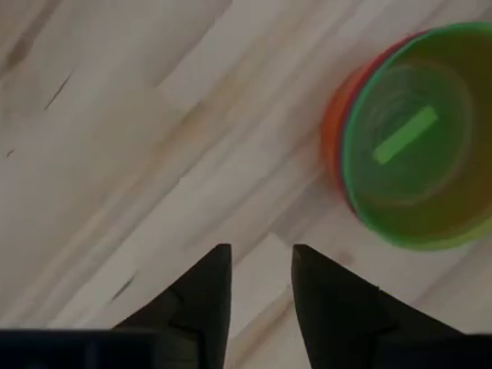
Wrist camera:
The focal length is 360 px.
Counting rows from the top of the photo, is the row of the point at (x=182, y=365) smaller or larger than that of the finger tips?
larger
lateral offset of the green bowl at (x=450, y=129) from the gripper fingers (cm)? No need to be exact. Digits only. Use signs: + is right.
13
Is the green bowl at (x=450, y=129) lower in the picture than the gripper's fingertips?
no
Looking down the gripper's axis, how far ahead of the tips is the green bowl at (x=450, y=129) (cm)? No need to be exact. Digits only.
14
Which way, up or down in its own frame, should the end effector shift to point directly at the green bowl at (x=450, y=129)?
up
